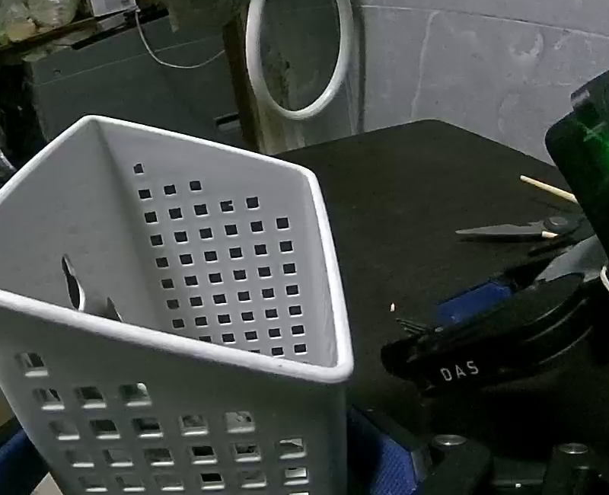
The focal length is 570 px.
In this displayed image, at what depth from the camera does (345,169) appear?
60.3 centimetres

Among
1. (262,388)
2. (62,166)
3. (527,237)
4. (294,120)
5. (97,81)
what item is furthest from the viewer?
(97,81)

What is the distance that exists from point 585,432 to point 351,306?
17.6cm

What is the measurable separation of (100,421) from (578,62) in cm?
52.3

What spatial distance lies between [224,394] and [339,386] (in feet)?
0.069

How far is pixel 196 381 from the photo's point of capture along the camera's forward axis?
0.325 feet

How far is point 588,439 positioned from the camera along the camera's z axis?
0.249 m

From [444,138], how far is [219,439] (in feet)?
1.963

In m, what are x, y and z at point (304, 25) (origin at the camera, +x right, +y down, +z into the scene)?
(0.009, -0.343, 0.839)

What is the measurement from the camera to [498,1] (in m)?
0.543

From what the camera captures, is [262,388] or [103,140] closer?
[262,388]

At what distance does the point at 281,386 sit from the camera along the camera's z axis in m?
0.099

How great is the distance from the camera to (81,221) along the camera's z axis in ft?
0.528

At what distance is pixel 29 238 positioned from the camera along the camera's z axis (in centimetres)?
13.3

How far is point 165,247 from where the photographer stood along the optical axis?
0.641 feet

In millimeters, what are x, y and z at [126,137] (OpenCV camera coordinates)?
(-58, -37, 181)

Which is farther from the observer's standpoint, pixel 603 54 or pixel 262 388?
pixel 603 54

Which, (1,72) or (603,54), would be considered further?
(1,72)

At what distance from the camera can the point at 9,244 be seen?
12.4cm

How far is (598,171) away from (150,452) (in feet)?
0.510

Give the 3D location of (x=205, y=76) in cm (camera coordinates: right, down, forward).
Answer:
(-20.1, -36.5, 116.2)

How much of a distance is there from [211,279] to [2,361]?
0.110 m

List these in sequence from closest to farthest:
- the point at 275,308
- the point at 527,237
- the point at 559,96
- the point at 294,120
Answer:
the point at 275,308 < the point at 527,237 < the point at 559,96 < the point at 294,120
